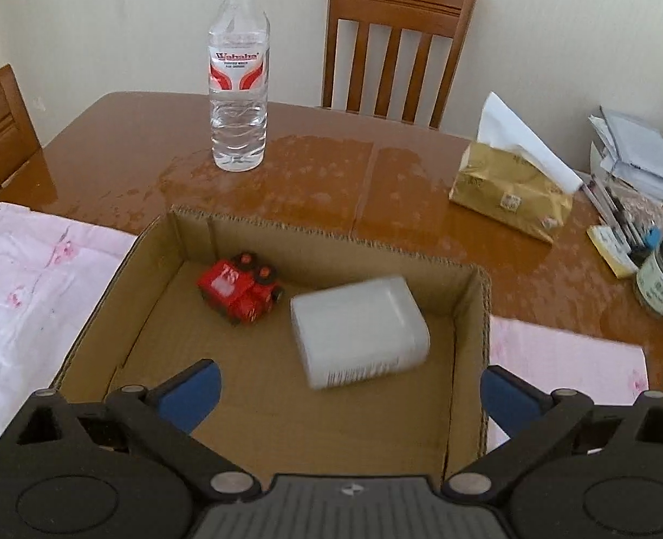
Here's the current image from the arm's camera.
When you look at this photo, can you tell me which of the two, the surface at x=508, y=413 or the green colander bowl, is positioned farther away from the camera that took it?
No green colander bowl in view.
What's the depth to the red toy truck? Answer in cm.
28.4
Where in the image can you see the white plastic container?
x=359, y=331
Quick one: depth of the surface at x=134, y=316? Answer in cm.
27.4
